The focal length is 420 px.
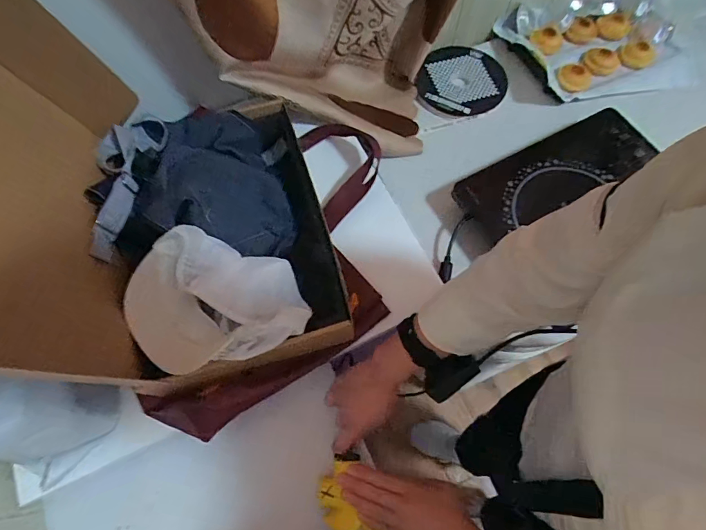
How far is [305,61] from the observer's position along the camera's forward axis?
27.42 inches

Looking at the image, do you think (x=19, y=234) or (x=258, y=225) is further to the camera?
(x=258, y=225)

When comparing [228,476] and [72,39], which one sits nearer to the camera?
[72,39]

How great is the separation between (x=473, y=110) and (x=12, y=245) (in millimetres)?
729

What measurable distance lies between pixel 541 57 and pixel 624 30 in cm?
19.3

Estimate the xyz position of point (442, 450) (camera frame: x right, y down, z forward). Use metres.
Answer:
(0.245, 0.509, 1.164)

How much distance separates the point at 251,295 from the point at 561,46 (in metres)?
0.78

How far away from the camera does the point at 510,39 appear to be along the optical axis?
2.765 ft

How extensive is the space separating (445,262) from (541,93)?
1.336 feet

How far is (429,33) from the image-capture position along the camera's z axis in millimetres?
731

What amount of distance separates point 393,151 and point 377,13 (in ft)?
0.72

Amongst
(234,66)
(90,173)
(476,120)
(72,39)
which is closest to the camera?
(72,39)

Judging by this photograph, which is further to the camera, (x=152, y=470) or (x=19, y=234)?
(x=152, y=470)

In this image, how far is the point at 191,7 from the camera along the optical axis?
49.4 cm

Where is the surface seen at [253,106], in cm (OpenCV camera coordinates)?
(-14.9, -23.7, 63.1)

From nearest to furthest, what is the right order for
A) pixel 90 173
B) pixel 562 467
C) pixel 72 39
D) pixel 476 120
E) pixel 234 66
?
pixel 562 467
pixel 72 39
pixel 90 173
pixel 234 66
pixel 476 120

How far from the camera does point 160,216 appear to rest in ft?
1.74

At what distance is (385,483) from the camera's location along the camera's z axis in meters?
0.52

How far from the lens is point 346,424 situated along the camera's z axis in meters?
0.56

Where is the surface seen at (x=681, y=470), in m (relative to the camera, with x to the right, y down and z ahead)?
(0.173, 0.108, 0.224)

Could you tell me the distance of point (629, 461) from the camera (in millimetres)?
249

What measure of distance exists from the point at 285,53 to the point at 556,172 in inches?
18.91

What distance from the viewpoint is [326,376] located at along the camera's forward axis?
655mm
